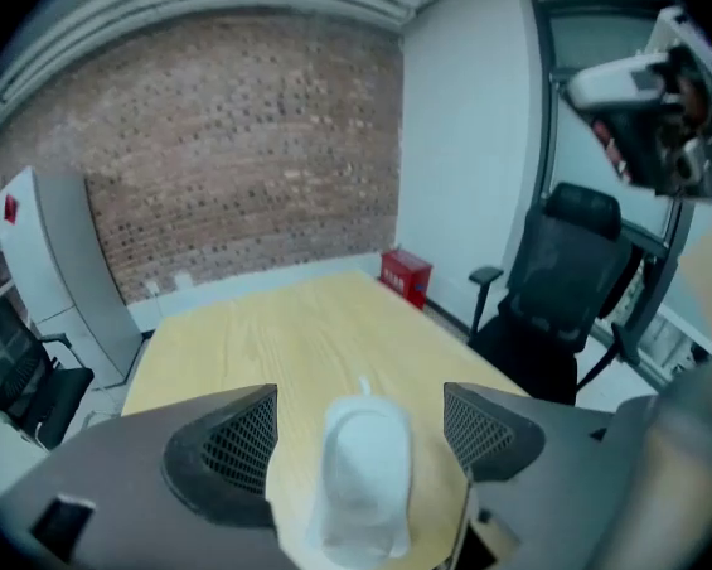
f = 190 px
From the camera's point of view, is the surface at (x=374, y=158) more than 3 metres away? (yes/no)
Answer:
no
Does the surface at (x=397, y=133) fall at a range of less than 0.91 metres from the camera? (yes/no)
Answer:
no
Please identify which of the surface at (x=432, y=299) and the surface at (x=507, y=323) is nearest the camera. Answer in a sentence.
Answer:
The surface at (x=507, y=323) is nearer.
